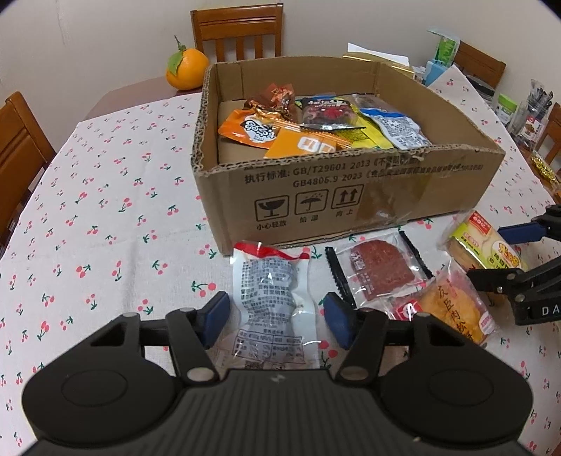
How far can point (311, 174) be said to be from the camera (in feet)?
0.450

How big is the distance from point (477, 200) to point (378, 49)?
4.088ft

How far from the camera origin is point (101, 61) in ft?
2.590

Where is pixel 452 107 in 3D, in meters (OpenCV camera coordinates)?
(0.185, -0.136, 0.206)

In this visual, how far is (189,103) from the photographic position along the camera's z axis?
34.5cm

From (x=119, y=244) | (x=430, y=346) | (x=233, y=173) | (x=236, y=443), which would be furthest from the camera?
(x=119, y=244)

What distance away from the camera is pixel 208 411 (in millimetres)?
46

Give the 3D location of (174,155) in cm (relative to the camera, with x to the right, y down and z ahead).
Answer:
(-11.3, -8.8, 26.2)

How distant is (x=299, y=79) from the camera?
313 millimetres

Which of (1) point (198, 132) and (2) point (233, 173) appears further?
(1) point (198, 132)

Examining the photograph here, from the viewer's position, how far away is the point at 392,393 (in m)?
0.050

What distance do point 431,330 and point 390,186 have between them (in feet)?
0.342

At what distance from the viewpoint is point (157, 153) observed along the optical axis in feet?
0.867

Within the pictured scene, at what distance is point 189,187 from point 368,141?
173mm

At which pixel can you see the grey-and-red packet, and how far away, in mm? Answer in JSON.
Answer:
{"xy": [272, 298], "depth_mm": 145}

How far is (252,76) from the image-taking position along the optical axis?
30.0 cm

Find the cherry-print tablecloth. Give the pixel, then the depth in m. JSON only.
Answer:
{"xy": [105, 210], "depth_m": 0.212}

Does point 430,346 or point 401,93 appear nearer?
point 430,346

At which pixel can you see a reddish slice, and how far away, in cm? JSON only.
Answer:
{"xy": [380, 272], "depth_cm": 17.2}

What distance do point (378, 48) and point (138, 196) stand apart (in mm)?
1351

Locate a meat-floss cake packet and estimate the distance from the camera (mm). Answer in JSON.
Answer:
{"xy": [452, 305], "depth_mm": 135}
